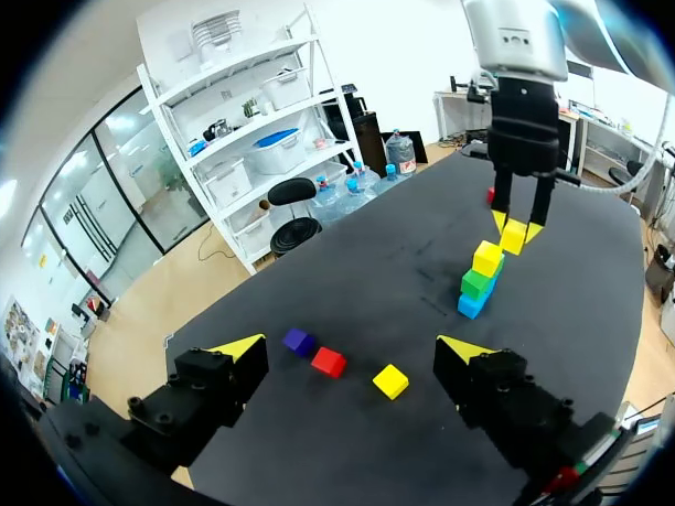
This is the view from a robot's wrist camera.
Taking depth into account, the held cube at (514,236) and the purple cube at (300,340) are 31.7 cm apart.
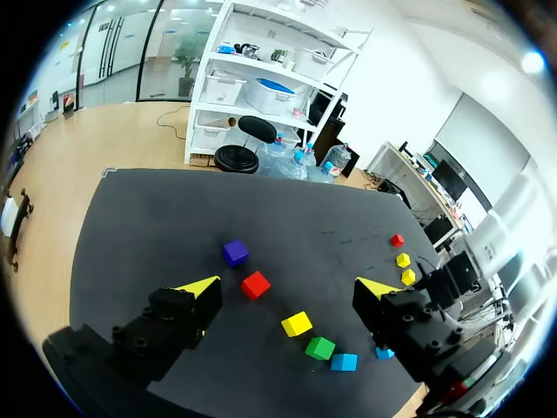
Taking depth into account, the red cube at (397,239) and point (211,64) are 184.8 cm apart.
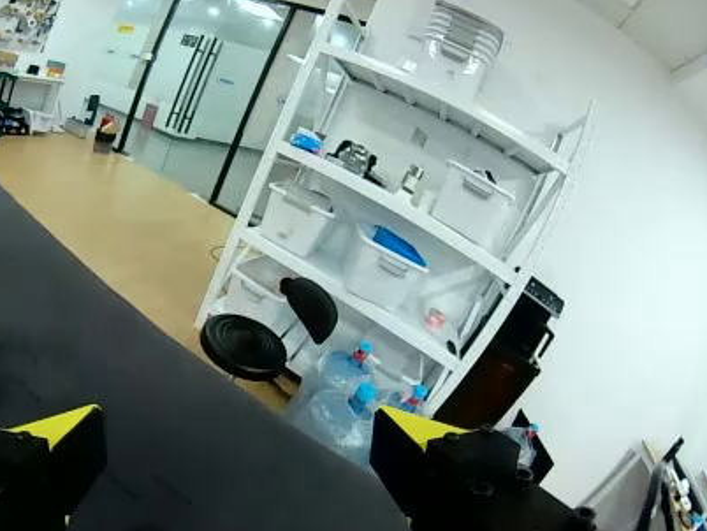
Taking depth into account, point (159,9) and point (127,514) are 462.6 cm apart.
